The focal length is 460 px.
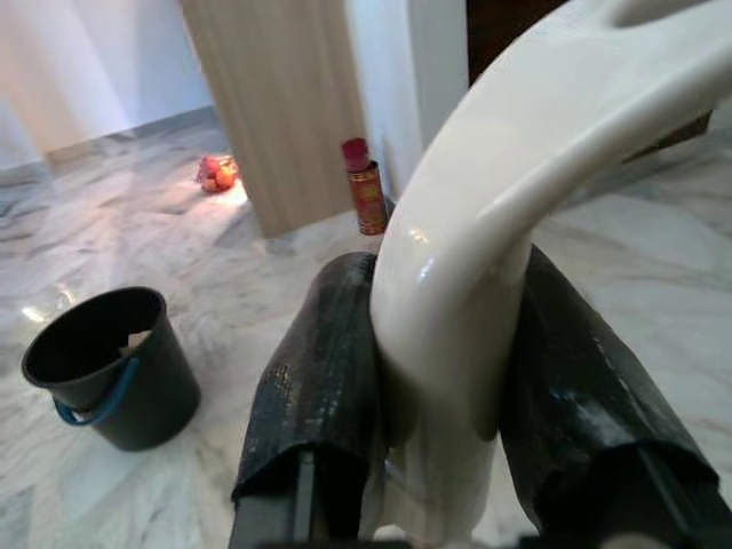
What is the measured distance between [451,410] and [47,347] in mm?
1130

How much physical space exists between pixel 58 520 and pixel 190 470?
0.859 ft

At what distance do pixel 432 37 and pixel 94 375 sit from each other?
97.7 cm

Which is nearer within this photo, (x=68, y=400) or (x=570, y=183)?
(x=570, y=183)

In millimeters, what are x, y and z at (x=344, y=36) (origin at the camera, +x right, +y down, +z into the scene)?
(-67, -695, 1386)

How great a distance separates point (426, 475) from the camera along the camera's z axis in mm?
78

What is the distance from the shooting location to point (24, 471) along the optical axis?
1.022 metres

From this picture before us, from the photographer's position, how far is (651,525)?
0.267 ft

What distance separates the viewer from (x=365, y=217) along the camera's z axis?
1503mm

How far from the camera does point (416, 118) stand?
3.797 ft

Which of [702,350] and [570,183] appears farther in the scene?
[702,350]

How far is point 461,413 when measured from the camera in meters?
0.069

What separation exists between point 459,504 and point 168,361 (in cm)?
97.6

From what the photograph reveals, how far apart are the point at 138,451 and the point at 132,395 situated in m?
0.194

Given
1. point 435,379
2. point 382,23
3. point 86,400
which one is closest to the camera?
point 435,379

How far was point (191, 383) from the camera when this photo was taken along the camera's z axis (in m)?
1.046

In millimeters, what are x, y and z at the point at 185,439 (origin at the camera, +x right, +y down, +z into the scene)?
(-395, 374, 1006)

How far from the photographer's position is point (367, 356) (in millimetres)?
62

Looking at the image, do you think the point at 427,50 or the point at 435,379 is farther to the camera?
the point at 427,50

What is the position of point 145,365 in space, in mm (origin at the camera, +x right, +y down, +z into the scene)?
(-426, 187, 889)

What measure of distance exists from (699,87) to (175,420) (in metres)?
1.104

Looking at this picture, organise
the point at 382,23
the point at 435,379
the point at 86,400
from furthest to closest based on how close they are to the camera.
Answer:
the point at 382,23 > the point at 86,400 > the point at 435,379

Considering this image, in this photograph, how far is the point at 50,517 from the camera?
3.039 feet
